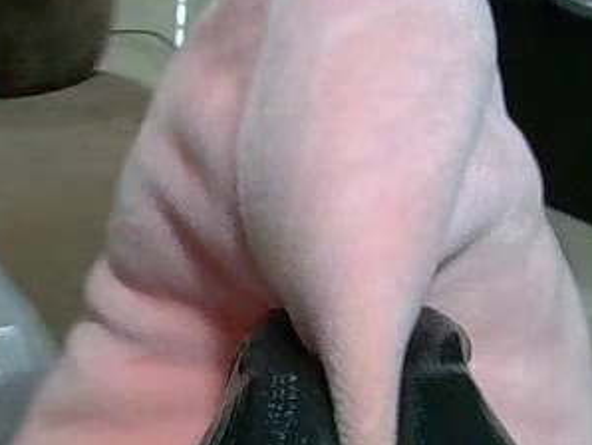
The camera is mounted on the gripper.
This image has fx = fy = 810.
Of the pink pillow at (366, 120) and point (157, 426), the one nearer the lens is the pink pillow at (366, 120).
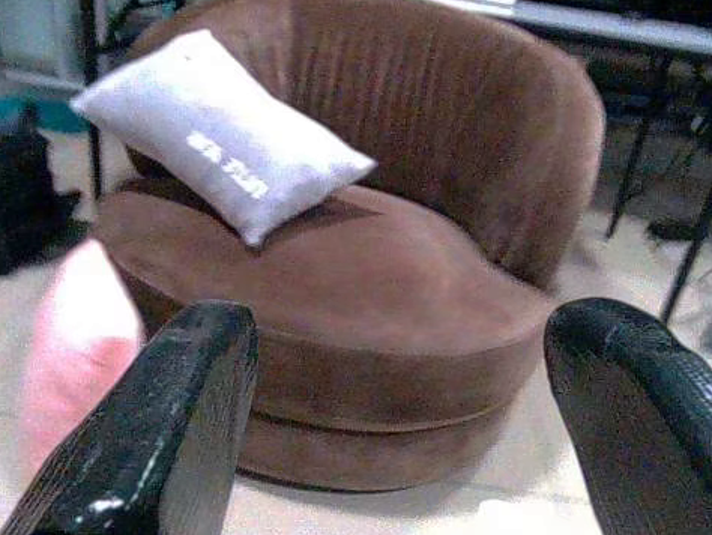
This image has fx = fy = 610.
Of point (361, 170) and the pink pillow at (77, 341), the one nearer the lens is the pink pillow at (77, 341).
